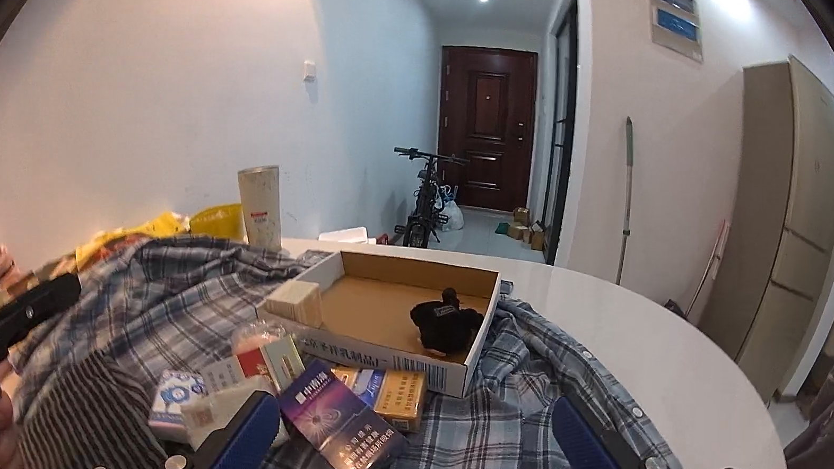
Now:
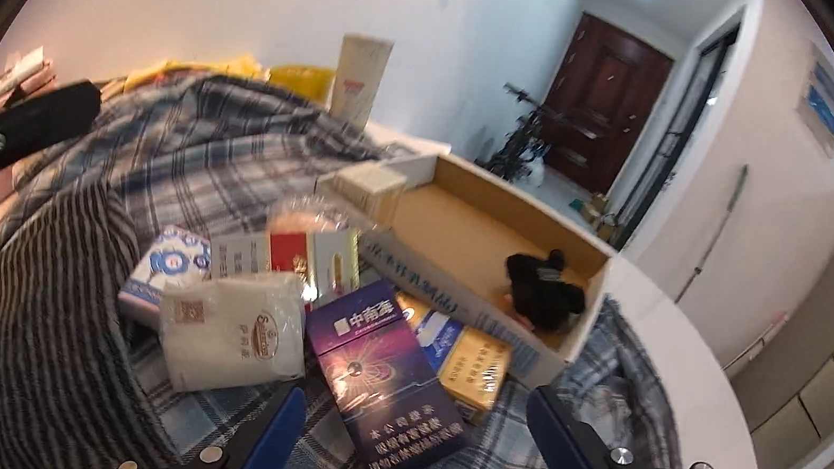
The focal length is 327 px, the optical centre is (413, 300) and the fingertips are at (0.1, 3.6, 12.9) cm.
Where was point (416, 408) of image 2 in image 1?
[360, 429]
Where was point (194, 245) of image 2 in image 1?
[188, 379]
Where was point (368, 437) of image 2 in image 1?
[337, 458]
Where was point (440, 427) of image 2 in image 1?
[379, 435]
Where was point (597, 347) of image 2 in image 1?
[505, 345]
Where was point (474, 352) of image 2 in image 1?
[396, 385]
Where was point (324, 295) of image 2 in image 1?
[284, 382]
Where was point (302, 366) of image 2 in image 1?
[286, 433]
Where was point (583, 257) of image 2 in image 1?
[477, 282]
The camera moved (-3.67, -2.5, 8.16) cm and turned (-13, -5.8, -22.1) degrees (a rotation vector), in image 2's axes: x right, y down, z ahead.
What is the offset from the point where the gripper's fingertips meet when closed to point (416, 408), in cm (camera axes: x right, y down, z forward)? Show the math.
Match in image 1: (360, 429)
Lens distortion: small
Corrected for the turn = (360, 429) rotated by (13, 5.8, 22.1) degrees = (367, 329)
Parallax in y = 329 - 408 = -79 px
Pixels from centre = 329 - 300 = 29 px
Depth = (focal length * move down - pixels from centre * move ahead) / parallax = (327 * (-2.5) - 29 * 8.16) / (-79) = (-817.5 - 236.64) / (-79) = -1054.14 / (-79) = 13.3 cm
Right of the camera ≈ 0.1 cm
Down from the camera ≈ 4.6 cm
Offset = (right, down, depth) - fingertips = (0.1, 4.6, 13.3) - (0.1, 3.6, 12.9) = (0.0, 1.0, 0.4) cm
Is that point where the fingertips would close? maybe
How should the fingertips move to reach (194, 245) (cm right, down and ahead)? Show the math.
Match in image 1: (188, 379)
Lens distortion: too large to triangulate
Depth ≈ 17.9 cm
Right of the camera ≈ -14.4 cm
Down from the camera ≈ -3.6 cm
Offset = (right, down, depth) - fingertips = (-14.4, -3.6, 17.9) - (0.1, 3.6, 12.9) = (-14.5, -7.2, 5.0) cm
Is that point where the fingertips would close? no
